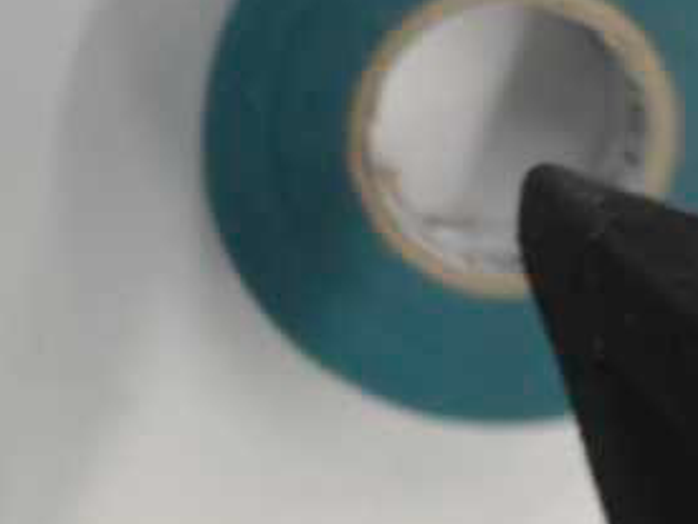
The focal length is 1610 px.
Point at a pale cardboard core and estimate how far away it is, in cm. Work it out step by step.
Location: (507, 77)
Edges: (371, 220), (640, 30)
Apparent size = sqrt((640 - 371)^2 + (220 - 30)^2) = 329 px
Actual size: about 3.7 cm
Distance from the camera = focal length * actual size / apparent size = 1610 * 3.7 / 329 = 18.1 cm
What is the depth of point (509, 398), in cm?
18.9
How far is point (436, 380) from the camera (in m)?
0.19
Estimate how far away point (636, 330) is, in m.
0.13
